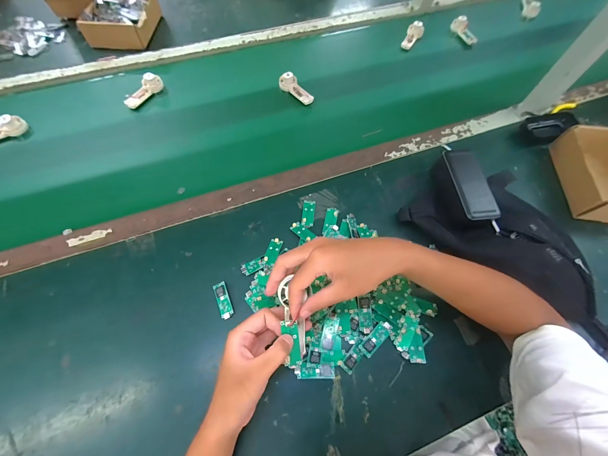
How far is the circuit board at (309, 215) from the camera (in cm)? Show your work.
Edges: (310, 200), (307, 227)
Actual size ≈ 4.6 cm
Size in the image = √((310 - 307)² + (227 - 200)²) = 27 px
Focal length ≈ 270 px
Distance = focal length · actual size / size in the image = 270 · 4.6 / 27 = 46.0 cm
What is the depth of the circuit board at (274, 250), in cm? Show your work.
Edges: (278, 238), (267, 265)
Actual size ≈ 4.5 cm
Size in the image = √((278 - 267)² + (265 - 238)²) = 29 px
Distance = focal length · actual size / size in the image = 270 · 4.5 / 29 = 41.9 cm
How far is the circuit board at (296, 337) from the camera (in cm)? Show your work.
Edges: (288, 321), (293, 366)
Actual size ≈ 4.9 cm
Size in the image = √((293 - 288)² + (366 - 321)²) = 45 px
Distance = focal length · actual size / size in the image = 270 · 4.9 / 45 = 29.4 cm
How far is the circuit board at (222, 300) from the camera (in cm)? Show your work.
Edges: (218, 283), (228, 318)
Actual size ≈ 5.4 cm
Size in the image = √((228 - 218)² + (318 - 283)²) = 36 px
Distance = focal length · actual size / size in the image = 270 · 5.4 / 36 = 40.5 cm
